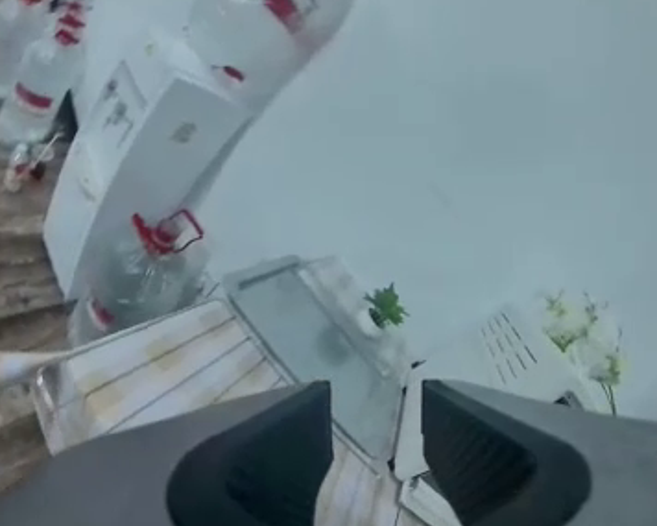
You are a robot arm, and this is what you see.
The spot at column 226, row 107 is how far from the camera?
Somewhere near 25.9 inches.
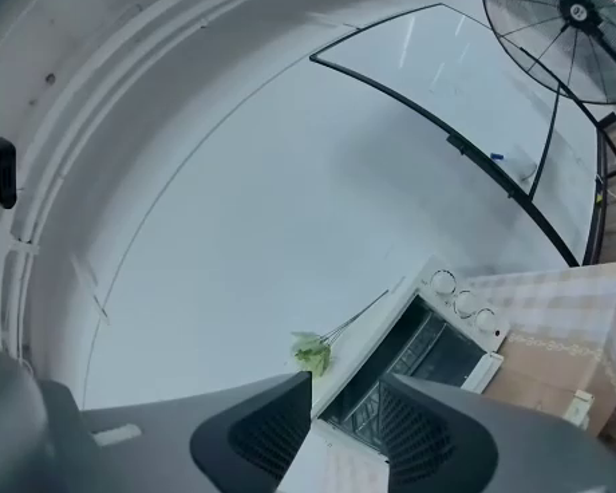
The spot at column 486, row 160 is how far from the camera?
Somewhere near 17.1 inches.
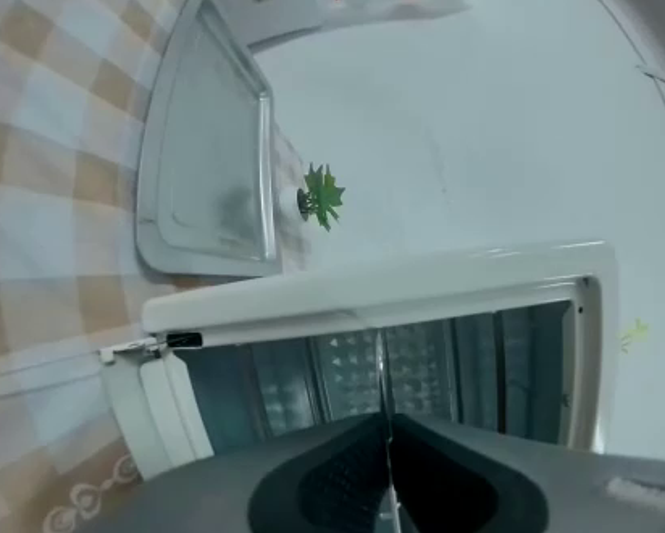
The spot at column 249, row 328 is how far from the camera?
Somewhere near 4.2 inches.
